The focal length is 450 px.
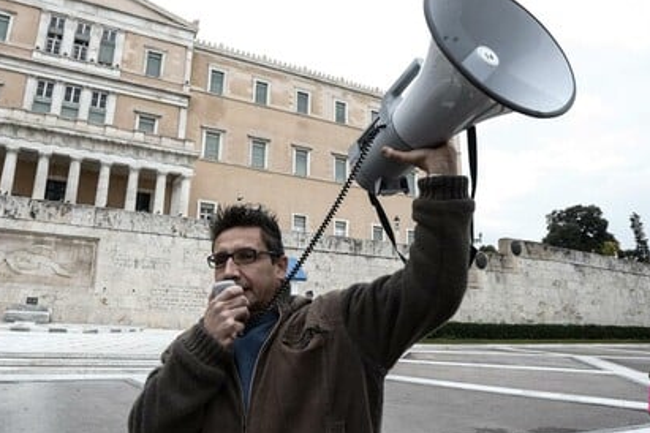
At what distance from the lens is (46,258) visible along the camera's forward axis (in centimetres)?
1486

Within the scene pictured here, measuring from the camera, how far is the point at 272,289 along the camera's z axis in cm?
163

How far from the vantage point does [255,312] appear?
1564 millimetres

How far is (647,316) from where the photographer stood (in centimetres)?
2877

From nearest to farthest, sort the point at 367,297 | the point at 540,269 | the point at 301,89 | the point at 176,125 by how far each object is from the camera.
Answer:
the point at 367,297, the point at 540,269, the point at 176,125, the point at 301,89

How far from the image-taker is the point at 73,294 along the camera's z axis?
49.3 feet

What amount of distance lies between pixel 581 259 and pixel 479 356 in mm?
14543

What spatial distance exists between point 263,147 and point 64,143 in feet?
45.0

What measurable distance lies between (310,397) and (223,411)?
0.91 ft

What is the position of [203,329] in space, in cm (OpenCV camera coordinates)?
(-37, 34, 133)

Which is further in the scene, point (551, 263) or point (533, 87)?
point (551, 263)

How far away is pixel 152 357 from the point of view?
10066 millimetres

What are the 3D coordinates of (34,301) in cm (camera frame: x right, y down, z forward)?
(-980, 285, 1441)

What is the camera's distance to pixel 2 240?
14347mm

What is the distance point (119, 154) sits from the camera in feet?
79.5

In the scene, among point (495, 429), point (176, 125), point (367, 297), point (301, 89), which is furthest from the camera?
point (301, 89)

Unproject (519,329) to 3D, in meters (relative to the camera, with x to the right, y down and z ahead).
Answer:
(9.04, 5.30, 22.66)

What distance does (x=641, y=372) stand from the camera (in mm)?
12623

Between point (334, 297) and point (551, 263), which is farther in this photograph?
point (551, 263)

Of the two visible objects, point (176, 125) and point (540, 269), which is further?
point (176, 125)

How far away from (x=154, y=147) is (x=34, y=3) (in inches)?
498

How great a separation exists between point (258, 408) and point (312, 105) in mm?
35551

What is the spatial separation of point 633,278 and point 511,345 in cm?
1281
